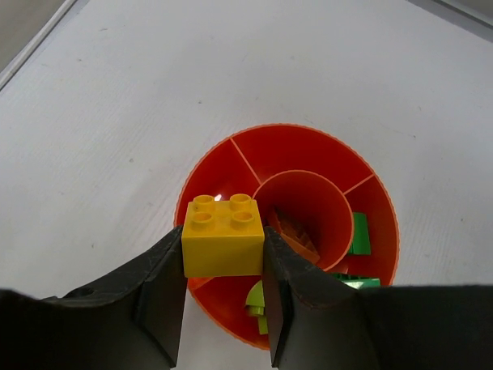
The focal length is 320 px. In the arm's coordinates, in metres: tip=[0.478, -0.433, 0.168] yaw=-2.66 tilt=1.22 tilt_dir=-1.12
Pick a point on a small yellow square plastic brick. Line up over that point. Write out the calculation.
Small yellow square plastic brick: pixel (222, 235)
Going straight down, the gripper lands at: (223, 233)
Error right in the picture ≈ -0.002 m
Error up in the picture ≈ -0.006 m
Picture right, in the arm's axes = (cos(yaw), sin(yaw)) = (cos(-2.66), sin(-2.66)) = (-0.886, -0.463)
Picture up, in the arm's axes = (-sin(yaw), cos(yaw)) = (0.463, -0.886)
Move = error right × picture right + error up × picture up = -0.002 × (-0.886, -0.463) + (-0.006) × (0.463, -0.886) = (-0.001, 0.006) m
New position = tip + move = (0.478, -0.433) + (-0.001, 0.006) = (0.477, -0.427) m
Length of the move = √((-0.001)² + 0.006²) = 0.006 m
Lined up to begin with (within 0.02 m)? 0.006 < 0.02, so yes
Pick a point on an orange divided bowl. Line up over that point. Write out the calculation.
Orange divided bowl: pixel (299, 172)
Going straight down, the gripper lands at: (223, 233)
Error right in the picture ≈ 0.045 m
Error up in the picture ≈ 0.043 m
Picture right, in the arm's axes = (cos(yaw), sin(yaw)) = (cos(-2.66), sin(-2.66)) = (-0.886, -0.463)
Picture up, in the arm's axes = (-sin(yaw), cos(yaw)) = (0.463, -0.886)
Move = error right × picture right + error up × picture up = 0.045 × (-0.886, -0.463) + 0.043 × (0.463, -0.886) = (-0.020, -0.059) m
New position = tip + move = (0.478, -0.433) + (-0.020, -0.059) = (0.458, -0.492) m
Length of the move = √((-0.020)² + (-0.059)²) = 0.062 m
Lined up to begin with (within 0.02 m)? 0.062 ≥ 0.02, so no
